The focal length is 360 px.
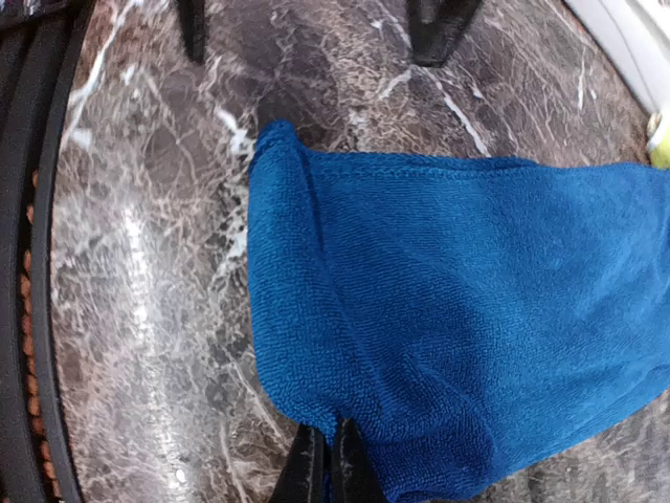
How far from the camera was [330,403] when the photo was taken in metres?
0.092

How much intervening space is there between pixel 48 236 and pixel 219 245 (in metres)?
0.075

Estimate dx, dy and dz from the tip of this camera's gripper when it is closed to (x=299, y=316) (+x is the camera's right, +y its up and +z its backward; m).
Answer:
(-0.008, 0.033, -0.009)

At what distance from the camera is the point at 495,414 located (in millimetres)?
115

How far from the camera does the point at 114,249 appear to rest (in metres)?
0.120

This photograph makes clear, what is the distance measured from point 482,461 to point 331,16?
229mm

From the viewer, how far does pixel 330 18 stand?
178 millimetres

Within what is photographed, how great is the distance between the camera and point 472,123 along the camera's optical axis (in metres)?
0.170

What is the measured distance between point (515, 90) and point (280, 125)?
0.155m

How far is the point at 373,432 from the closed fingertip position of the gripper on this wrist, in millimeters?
13

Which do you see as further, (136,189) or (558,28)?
(558,28)

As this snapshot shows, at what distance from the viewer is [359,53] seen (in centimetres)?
17.1

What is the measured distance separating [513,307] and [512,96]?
0.447ft

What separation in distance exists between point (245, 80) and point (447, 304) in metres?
0.133

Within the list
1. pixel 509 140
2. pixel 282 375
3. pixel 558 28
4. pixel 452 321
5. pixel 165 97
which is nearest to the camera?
pixel 282 375

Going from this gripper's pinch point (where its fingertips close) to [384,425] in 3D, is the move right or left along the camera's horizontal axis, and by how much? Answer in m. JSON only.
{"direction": "right", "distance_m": 0.017}

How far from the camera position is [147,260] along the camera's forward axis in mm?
121

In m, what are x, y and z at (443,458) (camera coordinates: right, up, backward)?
(0.038, -0.067, -0.099)

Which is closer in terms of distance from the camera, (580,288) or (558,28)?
(580,288)

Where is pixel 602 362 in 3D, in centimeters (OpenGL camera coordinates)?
(12.7, -5.0, -12.5)

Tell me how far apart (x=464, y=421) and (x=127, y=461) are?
118mm

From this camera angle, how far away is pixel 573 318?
12.9cm

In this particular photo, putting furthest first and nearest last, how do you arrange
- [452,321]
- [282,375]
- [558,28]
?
[558,28] → [452,321] → [282,375]

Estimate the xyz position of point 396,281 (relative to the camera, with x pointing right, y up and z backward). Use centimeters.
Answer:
(2.5, -1.0, -12.6)

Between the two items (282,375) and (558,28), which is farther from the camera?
(558,28)

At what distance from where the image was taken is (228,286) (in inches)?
4.88

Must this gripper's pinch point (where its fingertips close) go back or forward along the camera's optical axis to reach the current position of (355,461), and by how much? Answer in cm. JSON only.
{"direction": "back", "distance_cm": 2.3}
